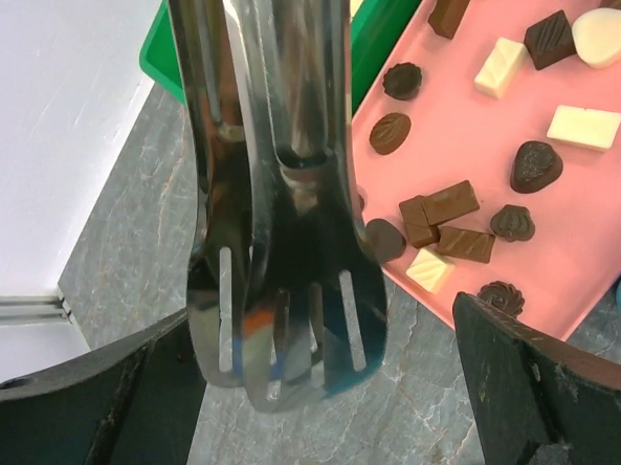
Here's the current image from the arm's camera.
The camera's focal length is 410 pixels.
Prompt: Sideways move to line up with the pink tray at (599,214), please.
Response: 161 mm right

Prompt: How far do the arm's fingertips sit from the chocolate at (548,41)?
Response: ~236 mm

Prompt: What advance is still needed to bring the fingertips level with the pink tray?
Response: ~97 mm

